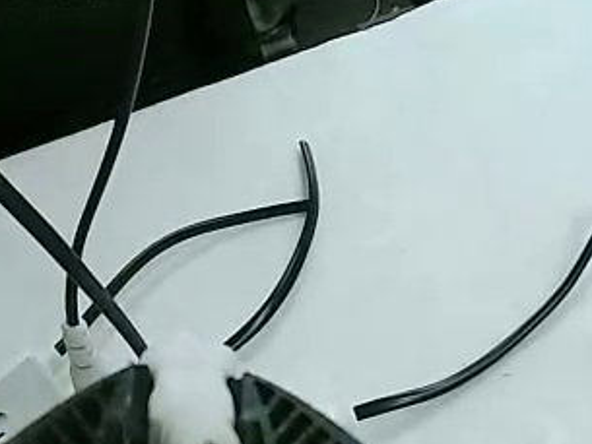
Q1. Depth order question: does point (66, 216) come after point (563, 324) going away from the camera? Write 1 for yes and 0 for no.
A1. 1

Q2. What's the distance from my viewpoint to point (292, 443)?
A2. That's 116 millimeters.

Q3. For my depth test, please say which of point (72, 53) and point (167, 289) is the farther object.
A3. Point (72, 53) is the more distant one.

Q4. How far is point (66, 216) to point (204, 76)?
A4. Around 277 millimeters.

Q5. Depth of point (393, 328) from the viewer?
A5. Maybe 304 millimeters.

